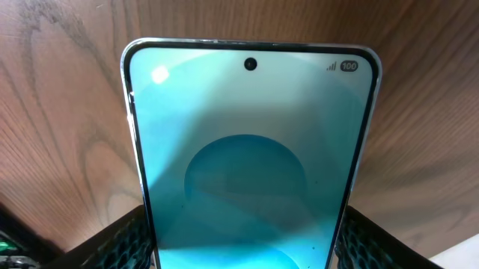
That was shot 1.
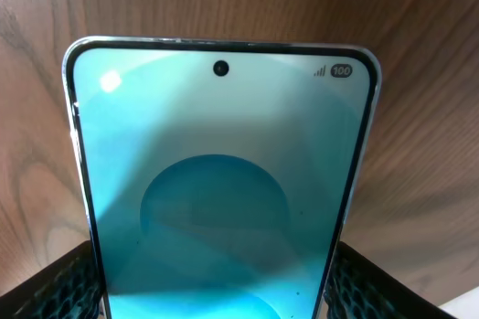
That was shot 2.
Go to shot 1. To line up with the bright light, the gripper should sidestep left.
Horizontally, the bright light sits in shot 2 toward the left.
